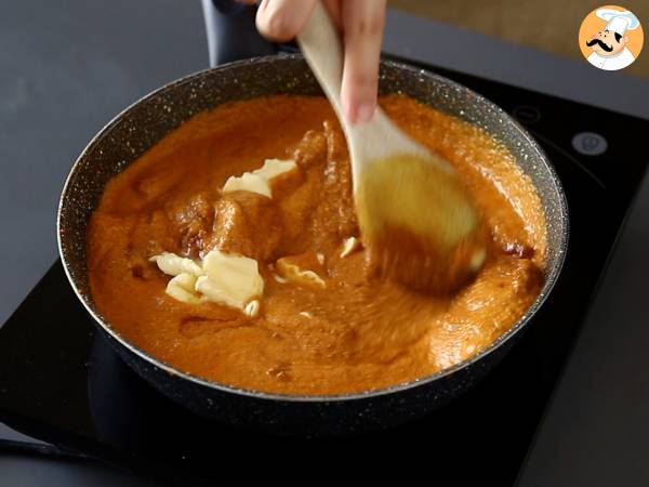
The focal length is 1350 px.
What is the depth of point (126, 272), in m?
0.774
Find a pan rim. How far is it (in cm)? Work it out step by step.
Location: (333, 396)
Endpoints: (61, 253), (567, 245)
Apparent size = √((567 - 61)² + (253 - 245)²) = 506 px
Actual size ≈ 25.7 cm
Distance = focal length · actual size / apparent size = 1350 · 25.7 / 506 = 68.6 cm
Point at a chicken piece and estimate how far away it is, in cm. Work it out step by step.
Location: (246, 226)
Endpoints: (212, 228), (280, 224)
Apparent size = √((280 - 212)² + (228 - 224)²) = 68 px
Actual size ≈ 4.1 cm
Distance = focal length · actual size / apparent size = 1350 · 4.1 / 68 = 81.4 cm
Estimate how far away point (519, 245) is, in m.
0.801
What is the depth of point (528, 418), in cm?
72.6
